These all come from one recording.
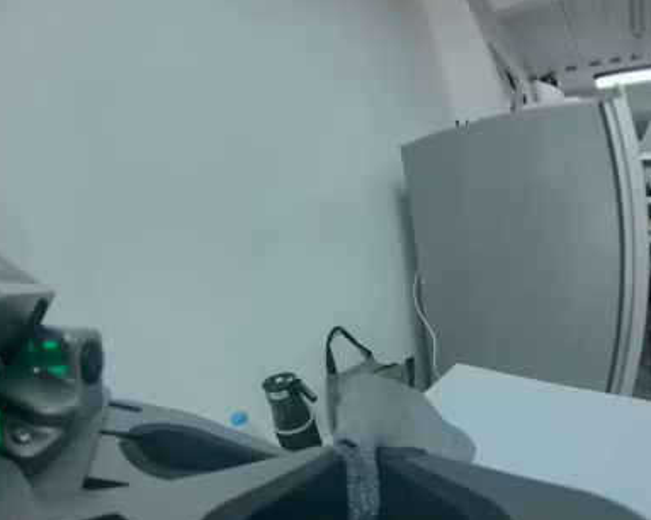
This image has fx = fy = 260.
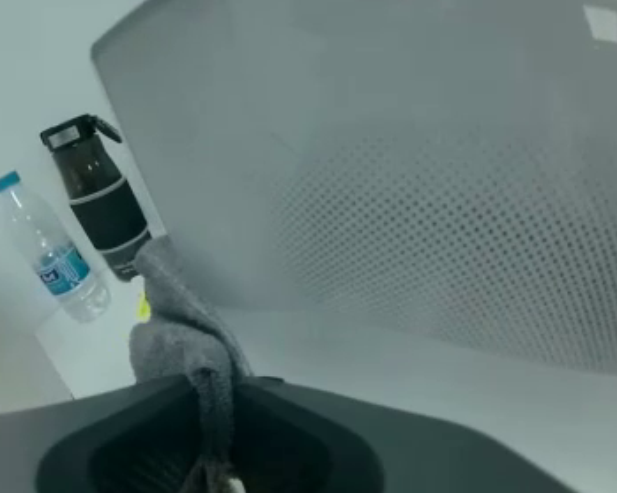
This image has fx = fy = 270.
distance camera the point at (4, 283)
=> 19.9 cm.
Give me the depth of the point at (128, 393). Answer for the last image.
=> 6.6 cm.
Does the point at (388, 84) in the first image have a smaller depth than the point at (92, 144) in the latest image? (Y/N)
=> N.
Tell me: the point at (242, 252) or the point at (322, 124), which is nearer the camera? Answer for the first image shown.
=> The point at (242, 252).
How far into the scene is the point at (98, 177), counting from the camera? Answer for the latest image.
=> 25.8 cm.
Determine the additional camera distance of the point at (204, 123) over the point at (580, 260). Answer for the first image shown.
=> 15.4 cm.
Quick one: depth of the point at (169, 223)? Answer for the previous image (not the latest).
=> 48.3 cm.
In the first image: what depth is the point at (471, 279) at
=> 58.2 cm.
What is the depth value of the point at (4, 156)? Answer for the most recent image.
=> 18.8 cm.
